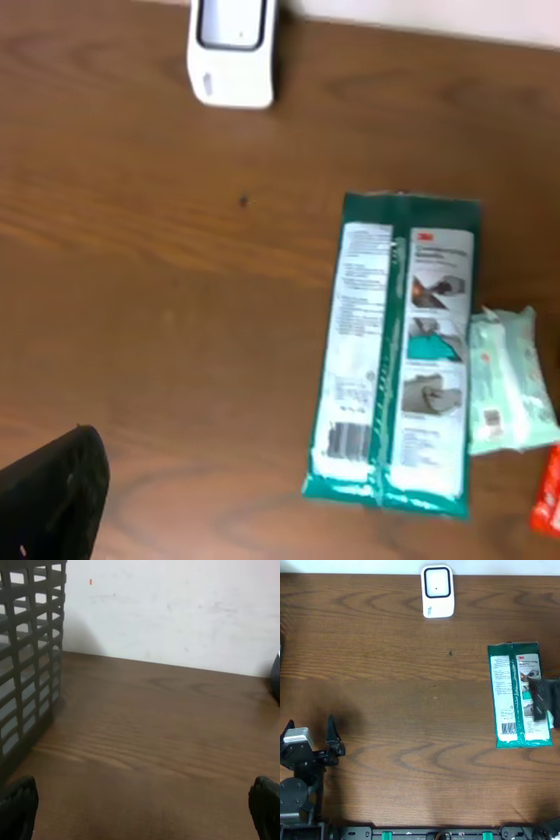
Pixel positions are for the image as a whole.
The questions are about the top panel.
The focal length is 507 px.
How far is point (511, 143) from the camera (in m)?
0.571
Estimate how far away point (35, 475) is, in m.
0.075
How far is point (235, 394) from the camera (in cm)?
46.6
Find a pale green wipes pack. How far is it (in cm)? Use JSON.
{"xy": [509, 381], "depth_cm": 45.0}
